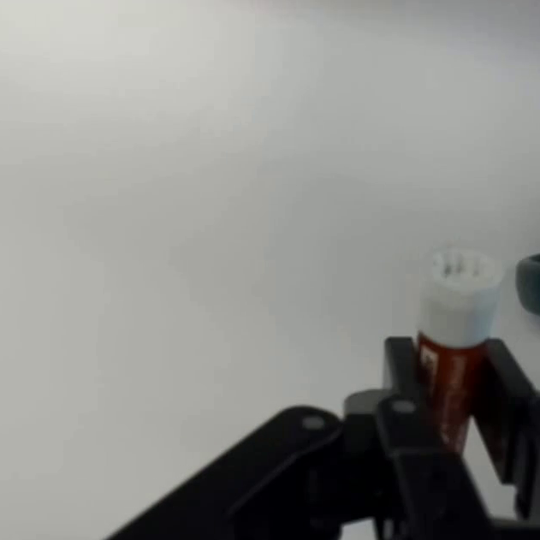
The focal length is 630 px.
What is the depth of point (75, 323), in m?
0.347
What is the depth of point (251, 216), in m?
0.334
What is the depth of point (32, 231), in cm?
34.2
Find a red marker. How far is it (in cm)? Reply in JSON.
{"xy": [458, 306], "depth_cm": 15.4}
